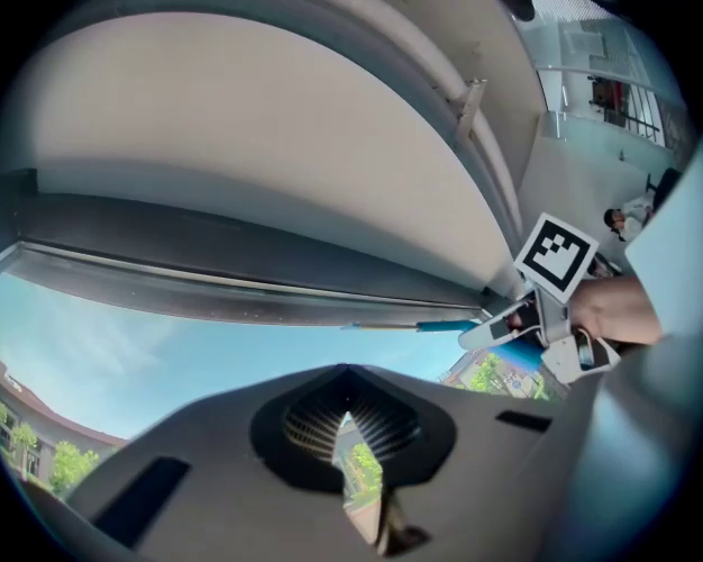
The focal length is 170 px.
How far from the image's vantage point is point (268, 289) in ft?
0.792

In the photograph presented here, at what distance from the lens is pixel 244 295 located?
225mm

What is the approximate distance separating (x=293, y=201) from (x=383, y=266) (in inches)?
9.24

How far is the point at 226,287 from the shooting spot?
0.207 m

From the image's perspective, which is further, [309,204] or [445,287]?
[445,287]

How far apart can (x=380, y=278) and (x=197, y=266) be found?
0.331m

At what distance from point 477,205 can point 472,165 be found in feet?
1.260

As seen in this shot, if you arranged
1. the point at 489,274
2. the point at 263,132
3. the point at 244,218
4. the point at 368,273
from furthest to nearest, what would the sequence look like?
the point at 489,274, the point at 368,273, the point at 244,218, the point at 263,132

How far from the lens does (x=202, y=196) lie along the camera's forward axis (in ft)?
0.563

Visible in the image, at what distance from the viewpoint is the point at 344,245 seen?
12.59 inches

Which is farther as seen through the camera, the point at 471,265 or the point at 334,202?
the point at 471,265

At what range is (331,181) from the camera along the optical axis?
24.2cm

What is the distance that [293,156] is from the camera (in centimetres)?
19.9

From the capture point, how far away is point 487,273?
764mm

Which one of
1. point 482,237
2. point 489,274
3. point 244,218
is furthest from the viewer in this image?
point 489,274

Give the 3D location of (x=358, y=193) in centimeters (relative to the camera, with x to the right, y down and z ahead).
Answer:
(1.3, -14.9, 27.2)

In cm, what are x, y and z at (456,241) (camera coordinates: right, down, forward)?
(32.2, -12.2, 47.0)

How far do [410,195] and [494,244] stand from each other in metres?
0.603

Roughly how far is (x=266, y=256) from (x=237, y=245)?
4.6 cm

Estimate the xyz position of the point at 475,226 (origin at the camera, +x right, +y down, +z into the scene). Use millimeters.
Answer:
(409, -179, 477)

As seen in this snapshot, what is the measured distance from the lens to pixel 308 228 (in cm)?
27.1

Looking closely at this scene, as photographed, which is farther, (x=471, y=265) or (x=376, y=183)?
(x=471, y=265)

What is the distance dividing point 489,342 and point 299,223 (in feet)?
1.014
